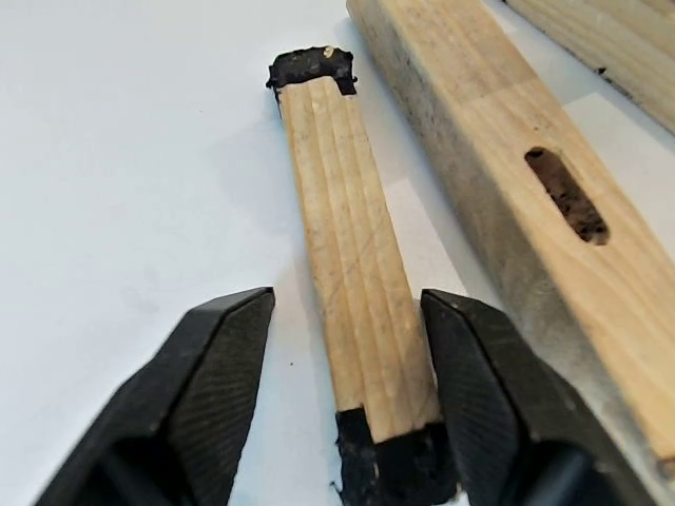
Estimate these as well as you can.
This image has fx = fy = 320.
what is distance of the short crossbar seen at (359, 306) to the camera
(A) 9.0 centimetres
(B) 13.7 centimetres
(A) 9.0 centimetres
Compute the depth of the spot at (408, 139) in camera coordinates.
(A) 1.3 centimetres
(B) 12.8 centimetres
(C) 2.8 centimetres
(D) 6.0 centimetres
(B) 12.8 centimetres
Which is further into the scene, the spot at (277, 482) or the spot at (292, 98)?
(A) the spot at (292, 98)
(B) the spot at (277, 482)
(A) the spot at (292, 98)
